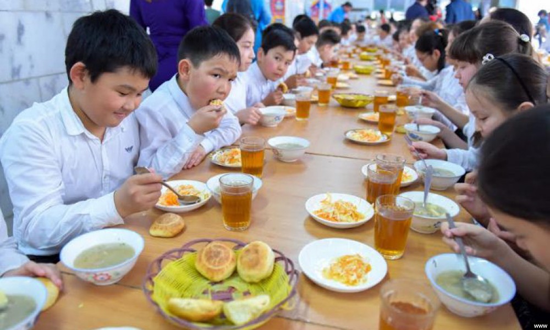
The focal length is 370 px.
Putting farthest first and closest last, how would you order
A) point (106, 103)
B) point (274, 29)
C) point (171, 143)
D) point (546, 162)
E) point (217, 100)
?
point (274, 29) → point (217, 100) → point (171, 143) → point (106, 103) → point (546, 162)

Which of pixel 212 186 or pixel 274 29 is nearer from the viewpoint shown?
pixel 212 186

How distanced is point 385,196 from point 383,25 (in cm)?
1054

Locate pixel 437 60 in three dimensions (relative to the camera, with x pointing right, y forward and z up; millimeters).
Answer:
(1951, 4445, 1258)

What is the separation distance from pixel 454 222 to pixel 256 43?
413cm

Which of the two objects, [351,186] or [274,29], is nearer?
[351,186]

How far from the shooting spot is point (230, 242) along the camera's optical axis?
109 cm

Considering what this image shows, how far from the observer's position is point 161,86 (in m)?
2.23

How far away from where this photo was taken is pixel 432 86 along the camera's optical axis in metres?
4.23

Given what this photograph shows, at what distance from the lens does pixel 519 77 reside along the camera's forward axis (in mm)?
1632

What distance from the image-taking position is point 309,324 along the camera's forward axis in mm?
854

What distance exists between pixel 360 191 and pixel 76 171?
1.20m

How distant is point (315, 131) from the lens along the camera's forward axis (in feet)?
8.02

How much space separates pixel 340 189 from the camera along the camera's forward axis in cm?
158

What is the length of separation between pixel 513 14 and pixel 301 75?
2.49m

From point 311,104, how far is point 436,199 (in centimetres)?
195

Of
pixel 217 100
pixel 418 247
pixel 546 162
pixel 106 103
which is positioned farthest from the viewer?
pixel 217 100

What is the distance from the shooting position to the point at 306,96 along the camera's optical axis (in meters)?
2.68

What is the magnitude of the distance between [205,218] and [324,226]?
420 mm

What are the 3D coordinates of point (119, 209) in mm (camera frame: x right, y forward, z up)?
(-512, 1217, -147)

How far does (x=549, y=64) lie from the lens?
6.25 meters

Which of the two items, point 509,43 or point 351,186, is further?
point 509,43

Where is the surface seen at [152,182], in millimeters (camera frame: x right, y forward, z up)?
(-408, 1229, -58)
